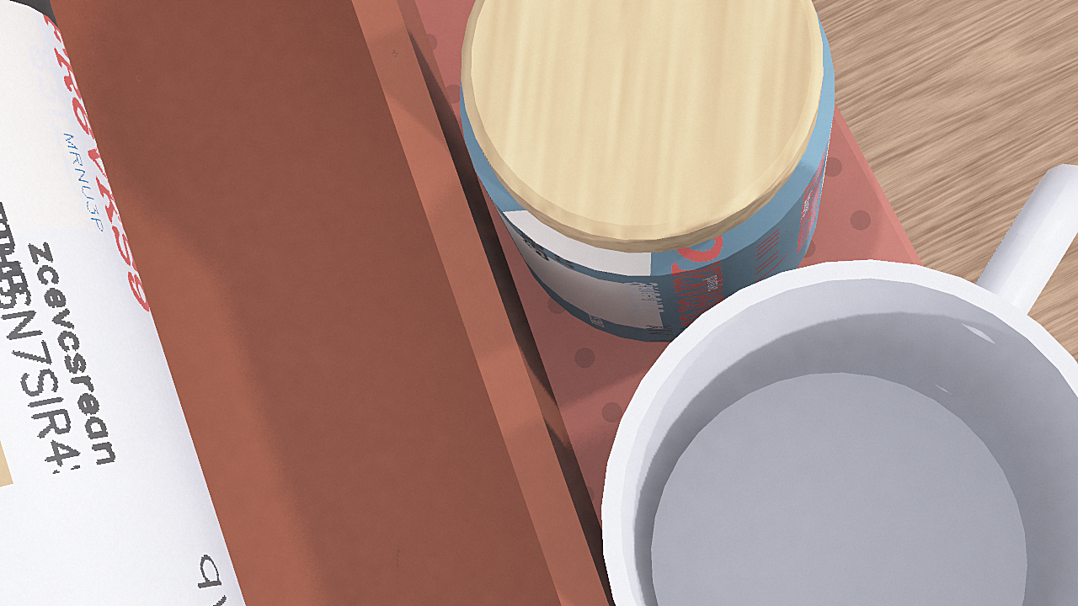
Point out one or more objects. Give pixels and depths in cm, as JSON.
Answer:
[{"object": "jar", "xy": [649, 147], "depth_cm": 34.9}]

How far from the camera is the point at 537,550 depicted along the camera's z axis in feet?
1.431

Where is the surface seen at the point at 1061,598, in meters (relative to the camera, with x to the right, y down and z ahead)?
(0.092, 0.052, 0.369)

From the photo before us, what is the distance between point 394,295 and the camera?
1.472ft

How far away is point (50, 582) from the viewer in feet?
1.033

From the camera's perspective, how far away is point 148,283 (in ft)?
1.492

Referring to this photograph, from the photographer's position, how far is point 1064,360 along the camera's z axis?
12.88 inches

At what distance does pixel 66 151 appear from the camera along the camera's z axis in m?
0.350

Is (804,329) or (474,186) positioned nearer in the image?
(804,329)

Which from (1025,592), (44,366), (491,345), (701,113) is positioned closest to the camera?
(44,366)

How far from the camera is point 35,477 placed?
319mm

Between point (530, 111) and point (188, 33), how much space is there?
0.453 feet

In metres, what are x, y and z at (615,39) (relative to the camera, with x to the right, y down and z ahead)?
(0.013, -0.044, 0.352)

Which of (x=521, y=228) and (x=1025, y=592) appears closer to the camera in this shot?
(x=521, y=228)

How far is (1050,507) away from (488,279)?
11.2 cm

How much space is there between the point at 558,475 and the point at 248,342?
0.357 ft

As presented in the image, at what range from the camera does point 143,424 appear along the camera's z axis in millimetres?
339
